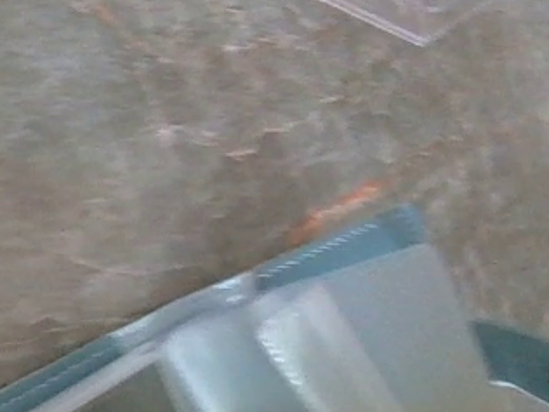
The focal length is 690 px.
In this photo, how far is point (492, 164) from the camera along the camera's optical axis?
0.30 meters

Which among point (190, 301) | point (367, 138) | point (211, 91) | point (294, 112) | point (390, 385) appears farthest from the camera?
point (367, 138)

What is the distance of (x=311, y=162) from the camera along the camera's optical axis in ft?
0.71

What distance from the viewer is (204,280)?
0.17 m

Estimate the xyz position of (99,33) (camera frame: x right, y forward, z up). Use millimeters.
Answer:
(-43, 167, 43)

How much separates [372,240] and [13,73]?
5.02 inches

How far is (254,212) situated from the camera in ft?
0.64

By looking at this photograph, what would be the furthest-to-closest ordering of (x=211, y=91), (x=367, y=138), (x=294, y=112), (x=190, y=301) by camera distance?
1. (x=367, y=138)
2. (x=294, y=112)
3. (x=211, y=91)
4. (x=190, y=301)

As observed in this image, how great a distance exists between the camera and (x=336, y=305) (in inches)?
5.80

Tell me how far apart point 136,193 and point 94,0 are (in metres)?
0.05

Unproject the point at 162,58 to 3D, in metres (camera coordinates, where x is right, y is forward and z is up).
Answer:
(-0.030, 0.180, 0.039)

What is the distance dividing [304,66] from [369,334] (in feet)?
0.34

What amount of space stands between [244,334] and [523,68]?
0.832ft

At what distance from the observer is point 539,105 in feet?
1.16

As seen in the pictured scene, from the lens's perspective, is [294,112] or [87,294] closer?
[87,294]

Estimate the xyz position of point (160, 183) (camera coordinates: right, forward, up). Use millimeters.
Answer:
(-29, 171, 6)

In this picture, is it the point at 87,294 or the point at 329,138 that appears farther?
the point at 329,138

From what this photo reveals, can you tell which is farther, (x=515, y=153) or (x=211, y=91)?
(x=515, y=153)

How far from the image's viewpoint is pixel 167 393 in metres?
0.16

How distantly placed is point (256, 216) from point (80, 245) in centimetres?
5.8

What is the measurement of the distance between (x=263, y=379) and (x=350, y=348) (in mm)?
20

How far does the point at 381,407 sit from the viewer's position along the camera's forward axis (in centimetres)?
14.6

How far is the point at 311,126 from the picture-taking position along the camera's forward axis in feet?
0.72
